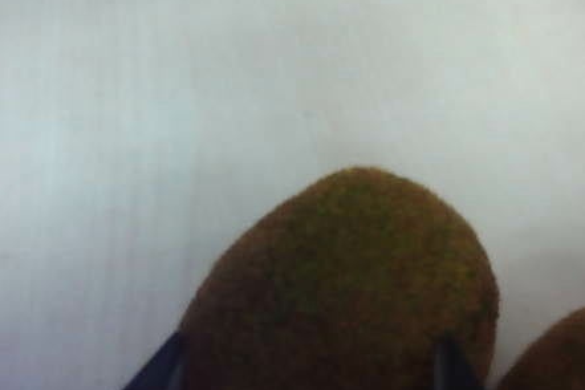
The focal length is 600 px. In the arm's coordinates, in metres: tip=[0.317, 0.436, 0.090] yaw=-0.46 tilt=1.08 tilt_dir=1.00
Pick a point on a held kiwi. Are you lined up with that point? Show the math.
Held kiwi: pixel (346, 296)
Spot straight below the gripper: (310, 343)
Offset right in the image ≈ 0.005 m
Offset up in the image ≈ 0.006 m
Image right, in the arm's axes = (cos(yaw), sin(yaw)) = (cos(-0.46), sin(-0.46)) = (0.896, -0.444)
Image up, in the arm's axes = (-sin(yaw), cos(yaw)) = (0.444, 0.896)
Move = offset right · image right + offset up · image up = 0.005 · (0.896, -0.444) + 0.006 · (0.444, 0.896) = (0.007, 0.003) m
New position = tip + move = (0.317, 0.436) + (0.007, 0.003) = (0.324, 0.439) m
Distance to move = √(0.007² + 0.003²) = 0.008 m
Lined up (within 0.02 m)? 0.008 < 0.02, so yes
